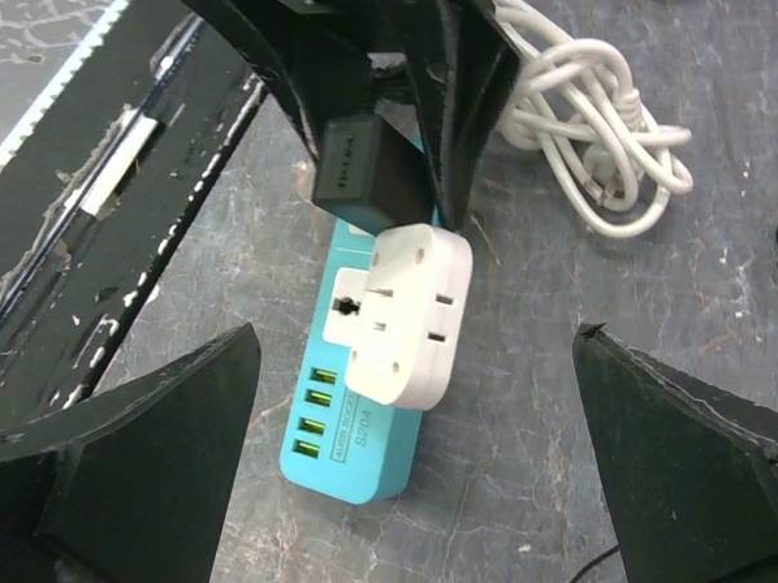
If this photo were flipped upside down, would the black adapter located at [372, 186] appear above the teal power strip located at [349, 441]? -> no
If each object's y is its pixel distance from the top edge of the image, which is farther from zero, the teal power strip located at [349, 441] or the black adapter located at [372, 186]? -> the teal power strip
